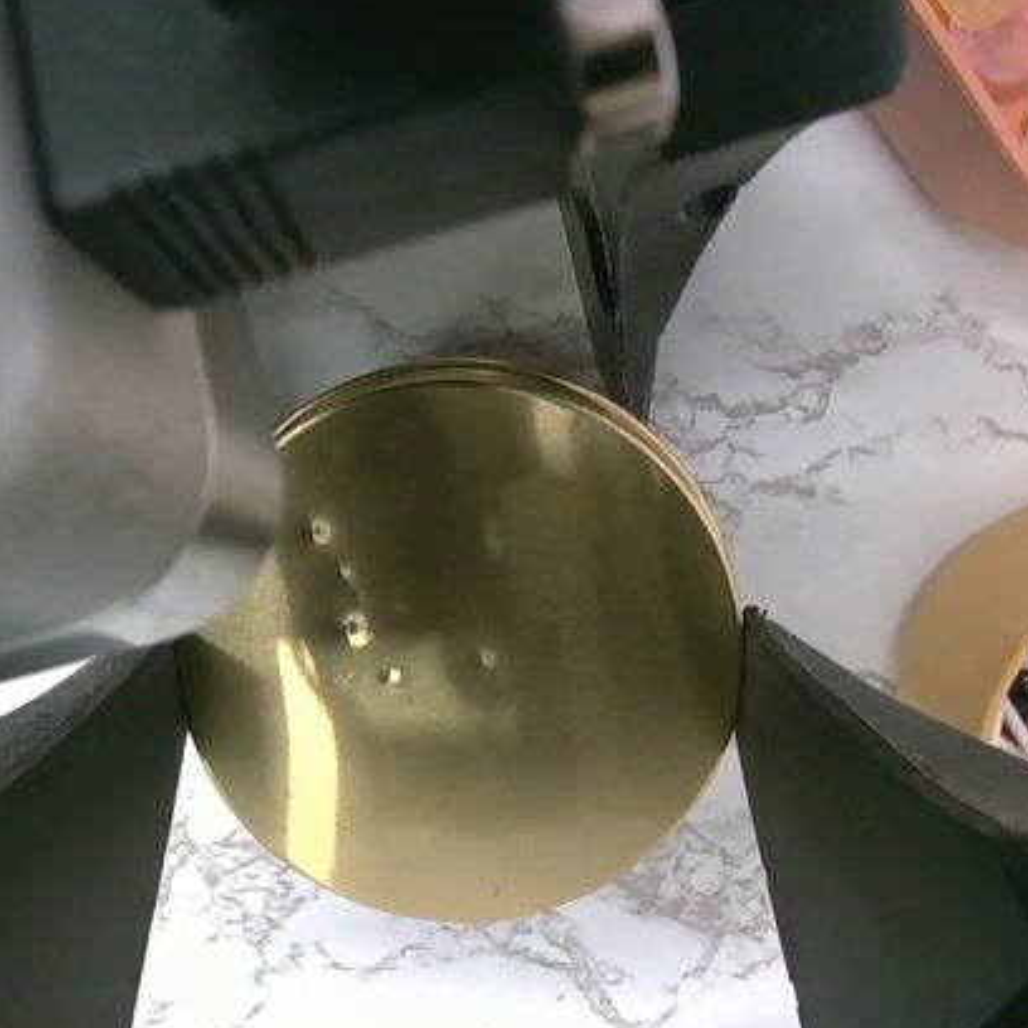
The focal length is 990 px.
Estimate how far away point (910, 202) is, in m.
0.19
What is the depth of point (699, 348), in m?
0.20
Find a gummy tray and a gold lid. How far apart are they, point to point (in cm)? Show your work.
Gummy tray: pixel (956, 134), depth ≈ 15.6 cm
Gold lid: pixel (462, 701), depth ≈ 13.9 cm
Difference across the image ≈ 11.7 cm
Depth difference = 15.6 - 13.9 = 1.7 cm
Straight-line distance = sqrt(difference across the image^2 + depth difference^2) = sqrt(11.7^2 + 1.7^2) = 11.8 cm
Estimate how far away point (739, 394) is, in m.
0.20
